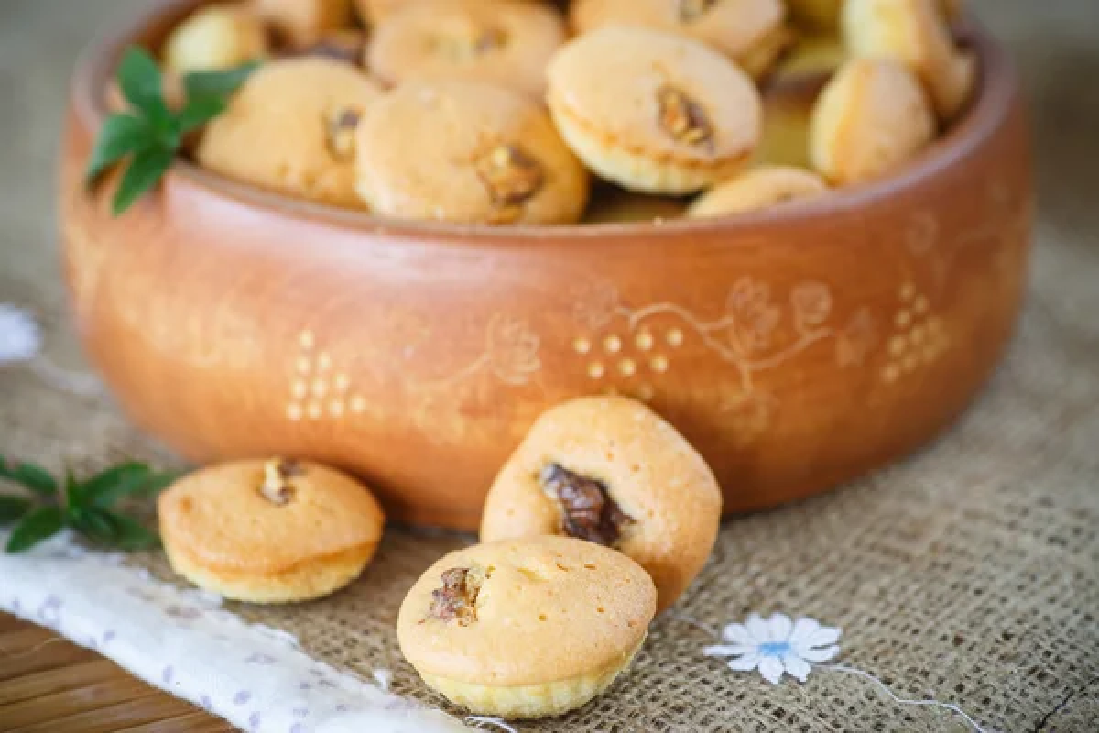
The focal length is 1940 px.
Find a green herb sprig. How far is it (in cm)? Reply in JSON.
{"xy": [156, 123], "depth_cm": 49.5}
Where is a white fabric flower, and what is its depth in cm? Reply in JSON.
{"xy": [777, 645], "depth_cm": 44.1}
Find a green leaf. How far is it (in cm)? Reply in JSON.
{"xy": [143, 85], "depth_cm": 50.2}
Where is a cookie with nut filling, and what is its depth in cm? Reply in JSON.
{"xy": [526, 623], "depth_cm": 40.2}
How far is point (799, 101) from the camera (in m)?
0.52
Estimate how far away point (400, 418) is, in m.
0.47
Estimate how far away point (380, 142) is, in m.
0.47
